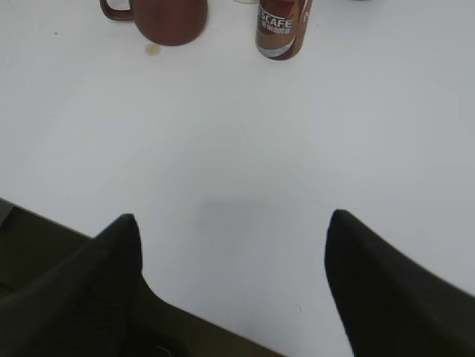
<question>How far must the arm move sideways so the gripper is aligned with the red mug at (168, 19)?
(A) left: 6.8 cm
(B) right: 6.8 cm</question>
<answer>A</answer>
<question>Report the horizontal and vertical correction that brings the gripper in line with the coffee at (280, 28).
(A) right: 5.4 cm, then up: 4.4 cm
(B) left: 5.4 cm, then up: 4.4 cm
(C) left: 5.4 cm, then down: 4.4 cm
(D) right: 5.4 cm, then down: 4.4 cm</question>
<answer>A</answer>
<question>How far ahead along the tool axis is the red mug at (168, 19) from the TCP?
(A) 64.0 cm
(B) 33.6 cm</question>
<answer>B</answer>
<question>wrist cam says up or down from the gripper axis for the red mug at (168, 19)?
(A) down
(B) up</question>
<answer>B</answer>
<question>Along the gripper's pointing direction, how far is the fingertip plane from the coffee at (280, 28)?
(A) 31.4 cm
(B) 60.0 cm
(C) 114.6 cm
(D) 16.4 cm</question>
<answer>A</answer>
